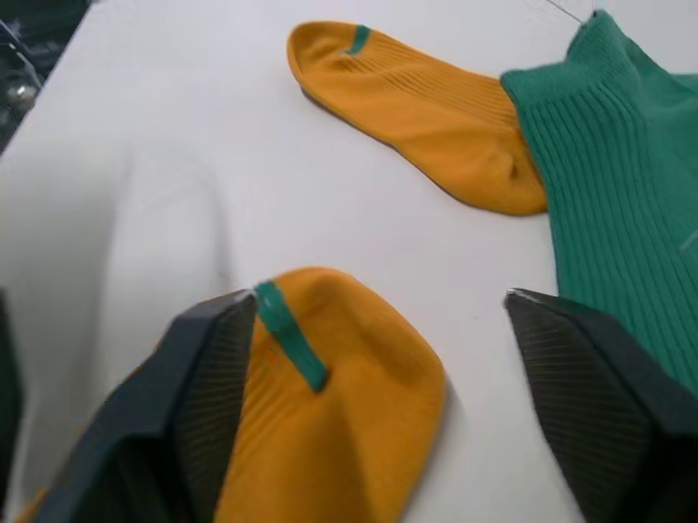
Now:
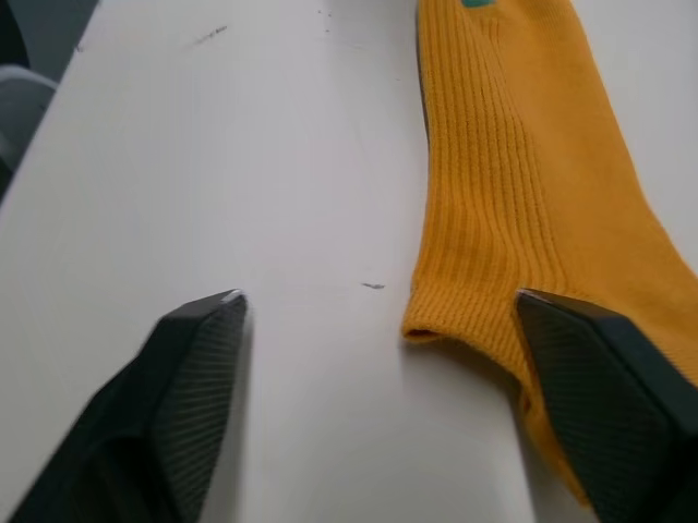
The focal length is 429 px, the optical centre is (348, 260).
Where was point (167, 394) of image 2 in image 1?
on the gripper
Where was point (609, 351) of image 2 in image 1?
on the gripper
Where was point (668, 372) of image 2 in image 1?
on the gripper
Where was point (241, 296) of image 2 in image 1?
on the gripper
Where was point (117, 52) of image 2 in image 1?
out of view
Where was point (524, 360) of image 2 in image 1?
moved
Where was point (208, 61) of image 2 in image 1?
out of view
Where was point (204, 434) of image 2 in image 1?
on the gripper
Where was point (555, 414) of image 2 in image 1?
on the gripper
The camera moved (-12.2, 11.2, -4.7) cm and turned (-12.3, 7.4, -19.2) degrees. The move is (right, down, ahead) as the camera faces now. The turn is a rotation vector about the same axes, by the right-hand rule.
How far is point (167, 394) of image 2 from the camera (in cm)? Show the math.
Match in image 1: it moves with the camera, so can't triangulate
Depth by eye ≈ 6.2 cm
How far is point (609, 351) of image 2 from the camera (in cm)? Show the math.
Match in image 1: it moves with the camera, so can't triangulate
Depth by eye ≈ 6.7 cm
